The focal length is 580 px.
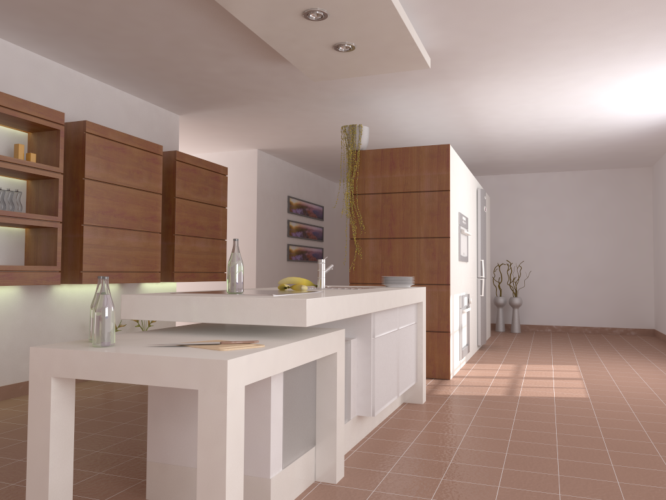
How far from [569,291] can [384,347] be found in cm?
666

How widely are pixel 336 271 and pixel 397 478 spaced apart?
25.5 ft

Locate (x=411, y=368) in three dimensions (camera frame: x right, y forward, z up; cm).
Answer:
(52, 379, -78)

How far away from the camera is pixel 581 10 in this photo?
3.51m

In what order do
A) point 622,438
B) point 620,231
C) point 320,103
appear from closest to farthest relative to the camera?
point 622,438 → point 320,103 → point 620,231

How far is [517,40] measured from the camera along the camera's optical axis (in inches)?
156

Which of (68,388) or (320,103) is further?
(320,103)

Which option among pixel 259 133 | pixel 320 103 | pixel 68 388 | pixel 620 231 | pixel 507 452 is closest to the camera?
pixel 68 388

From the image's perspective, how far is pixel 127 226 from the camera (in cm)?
463

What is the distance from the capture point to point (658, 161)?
318 inches

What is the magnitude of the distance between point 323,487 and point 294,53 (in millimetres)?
2735

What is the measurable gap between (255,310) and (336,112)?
3.99 meters

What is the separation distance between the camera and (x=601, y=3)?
3.42 metres

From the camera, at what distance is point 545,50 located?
414 centimetres

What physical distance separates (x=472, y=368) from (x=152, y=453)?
381 centimetres

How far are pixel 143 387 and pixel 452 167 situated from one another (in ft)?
10.4

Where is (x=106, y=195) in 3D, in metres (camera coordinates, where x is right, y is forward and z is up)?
(-1.74, 4.42, 0.42)

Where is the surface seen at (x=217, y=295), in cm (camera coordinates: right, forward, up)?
(-47, 235, -18)

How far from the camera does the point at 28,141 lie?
411cm

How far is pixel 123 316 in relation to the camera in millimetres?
2340

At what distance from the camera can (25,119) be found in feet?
12.2

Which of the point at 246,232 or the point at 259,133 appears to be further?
the point at 246,232

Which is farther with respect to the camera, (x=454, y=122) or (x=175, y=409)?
(x=454, y=122)
